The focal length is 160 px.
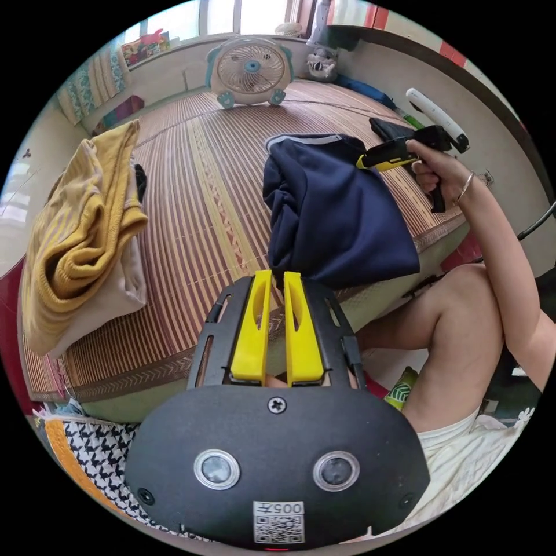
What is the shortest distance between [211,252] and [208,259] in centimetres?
1.0

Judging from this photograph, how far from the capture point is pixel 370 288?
238mm

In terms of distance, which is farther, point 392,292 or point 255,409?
point 392,292

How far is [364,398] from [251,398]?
0.137 feet

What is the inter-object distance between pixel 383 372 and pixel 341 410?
36.59 inches

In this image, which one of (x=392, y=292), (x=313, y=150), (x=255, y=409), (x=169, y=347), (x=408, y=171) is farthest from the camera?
(x=408, y=171)

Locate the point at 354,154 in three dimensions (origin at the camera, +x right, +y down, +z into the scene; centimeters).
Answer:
(13.8, -23.7, 23.0)

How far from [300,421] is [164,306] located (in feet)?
0.75

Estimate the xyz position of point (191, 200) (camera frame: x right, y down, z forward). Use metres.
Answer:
(-0.154, -0.141, 0.238)

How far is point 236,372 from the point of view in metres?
0.06

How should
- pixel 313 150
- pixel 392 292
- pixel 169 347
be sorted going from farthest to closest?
pixel 392 292 → pixel 313 150 → pixel 169 347

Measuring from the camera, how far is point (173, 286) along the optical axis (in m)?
0.20

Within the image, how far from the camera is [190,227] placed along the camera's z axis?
22.5cm

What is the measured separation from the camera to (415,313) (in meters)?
0.31

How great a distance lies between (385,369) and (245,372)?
3.101 feet

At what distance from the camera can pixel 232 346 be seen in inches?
2.82

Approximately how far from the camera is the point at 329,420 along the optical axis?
4.2cm

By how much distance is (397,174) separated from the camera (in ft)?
1.04

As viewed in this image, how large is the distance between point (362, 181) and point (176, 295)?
34.3 centimetres

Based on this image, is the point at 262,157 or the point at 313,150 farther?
the point at 262,157

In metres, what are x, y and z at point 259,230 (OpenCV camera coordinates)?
(-0.032, -0.076, 0.236)

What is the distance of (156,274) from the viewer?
20.2cm

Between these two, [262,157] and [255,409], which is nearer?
[255,409]
